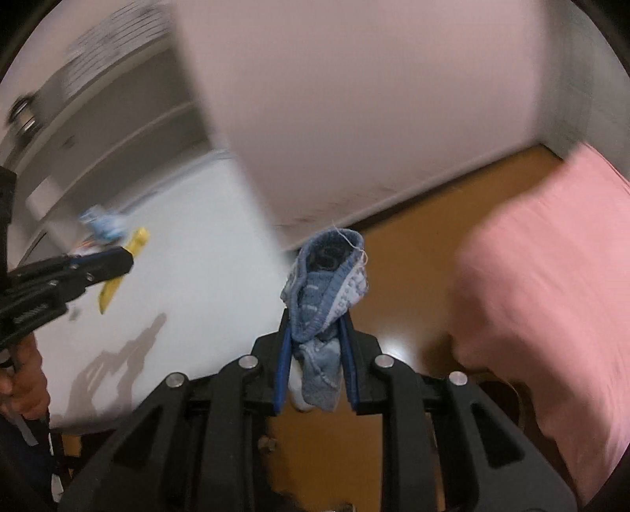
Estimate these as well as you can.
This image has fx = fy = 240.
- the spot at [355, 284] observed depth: 12 cm
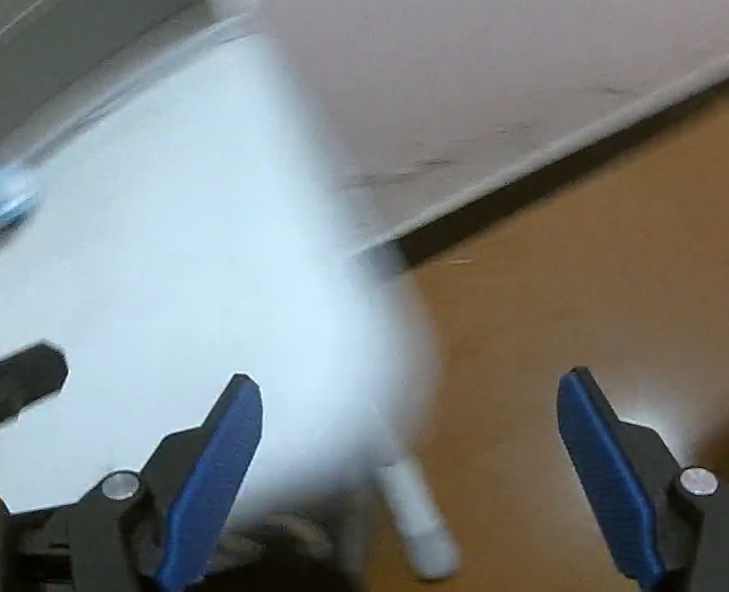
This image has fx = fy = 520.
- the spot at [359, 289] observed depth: 19 cm
